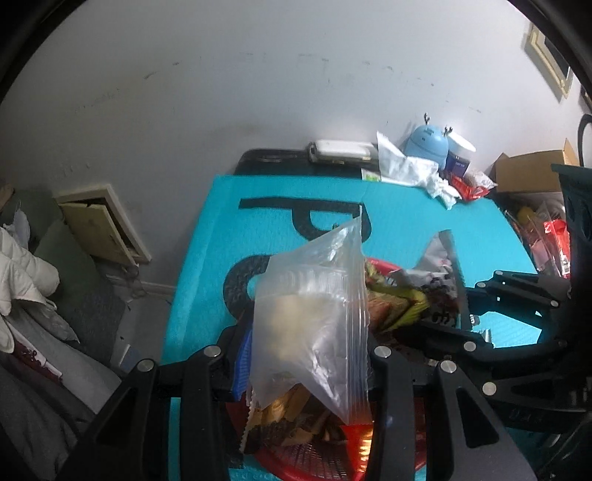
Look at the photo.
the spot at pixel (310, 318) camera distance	8 centimetres.
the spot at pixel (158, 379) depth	6 centimetres.
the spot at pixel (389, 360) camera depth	7 centimetres.
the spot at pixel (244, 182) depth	33 centimetres.
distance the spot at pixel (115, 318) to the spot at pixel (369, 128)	126 centimetres.
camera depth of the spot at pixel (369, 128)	39 centimetres.
